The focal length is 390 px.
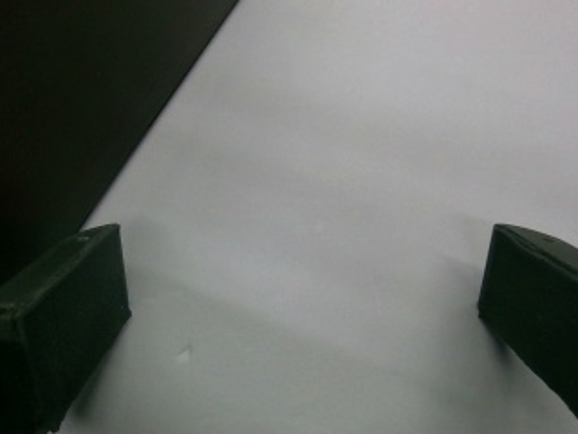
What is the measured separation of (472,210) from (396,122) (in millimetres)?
43

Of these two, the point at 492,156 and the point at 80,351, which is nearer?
the point at 80,351

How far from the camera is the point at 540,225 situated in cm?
13.4

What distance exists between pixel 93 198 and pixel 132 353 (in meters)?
0.06

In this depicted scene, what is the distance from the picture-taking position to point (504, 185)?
139mm

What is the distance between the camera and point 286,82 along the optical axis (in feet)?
0.52

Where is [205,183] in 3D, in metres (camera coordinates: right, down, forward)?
(-0.030, -0.012, 0.138)

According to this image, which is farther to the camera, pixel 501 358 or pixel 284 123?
pixel 284 123

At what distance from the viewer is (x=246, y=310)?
12.0 cm

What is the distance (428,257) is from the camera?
0.13 m

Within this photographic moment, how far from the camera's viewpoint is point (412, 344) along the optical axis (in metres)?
0.12

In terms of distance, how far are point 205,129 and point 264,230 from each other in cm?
4.8

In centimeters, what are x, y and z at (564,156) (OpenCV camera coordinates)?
(9.8, -2.2, 14.4)

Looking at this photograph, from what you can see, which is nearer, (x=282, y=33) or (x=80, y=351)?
(x=80, y=351)

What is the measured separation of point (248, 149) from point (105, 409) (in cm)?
9.3

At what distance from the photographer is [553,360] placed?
8.4 cm

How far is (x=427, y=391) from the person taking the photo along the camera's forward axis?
0.368ft
